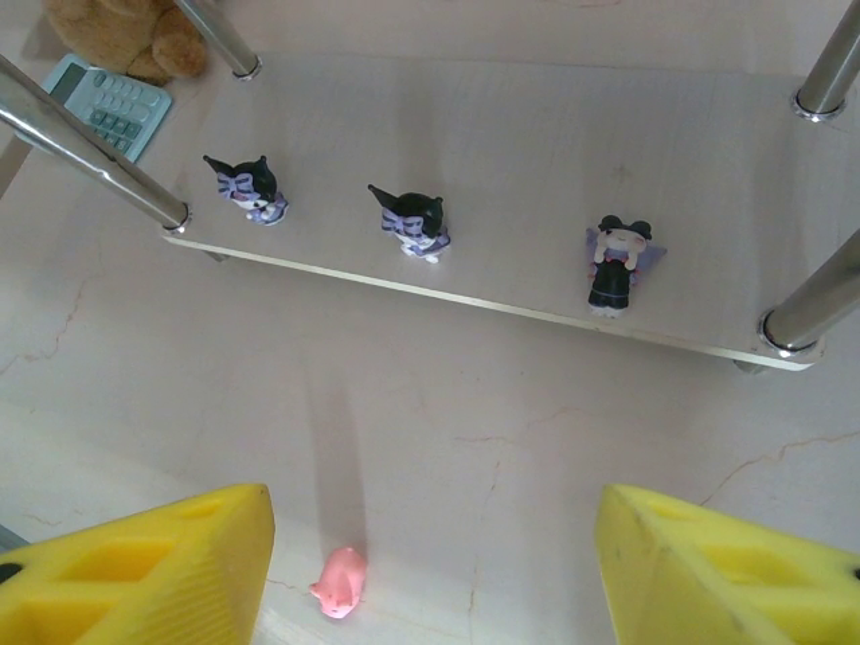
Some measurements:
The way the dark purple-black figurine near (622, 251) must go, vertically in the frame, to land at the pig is down.
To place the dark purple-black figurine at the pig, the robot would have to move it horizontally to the left in the image.
